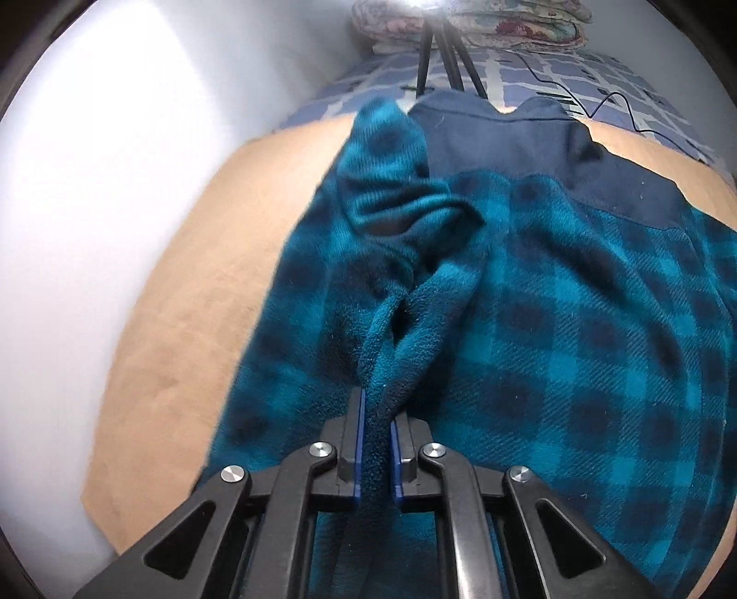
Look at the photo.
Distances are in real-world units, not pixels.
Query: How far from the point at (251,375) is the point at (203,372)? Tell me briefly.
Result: The distance is about 10.4 cm.
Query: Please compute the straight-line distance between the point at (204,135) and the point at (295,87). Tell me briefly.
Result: Roughly 25.7 cm in a straight line.
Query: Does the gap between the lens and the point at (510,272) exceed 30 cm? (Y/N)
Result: N
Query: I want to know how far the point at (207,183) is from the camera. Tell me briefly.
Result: The point at (207,183) sits about 41.8 cm away.
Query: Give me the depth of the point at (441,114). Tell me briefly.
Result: Around 24.9 cm.
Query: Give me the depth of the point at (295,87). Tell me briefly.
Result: 48.0 cm.
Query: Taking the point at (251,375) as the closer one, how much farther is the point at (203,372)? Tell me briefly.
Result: It's 6.5 cm farther away.
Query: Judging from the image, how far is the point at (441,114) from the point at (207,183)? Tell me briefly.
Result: Somewhere around 42.5 cm.
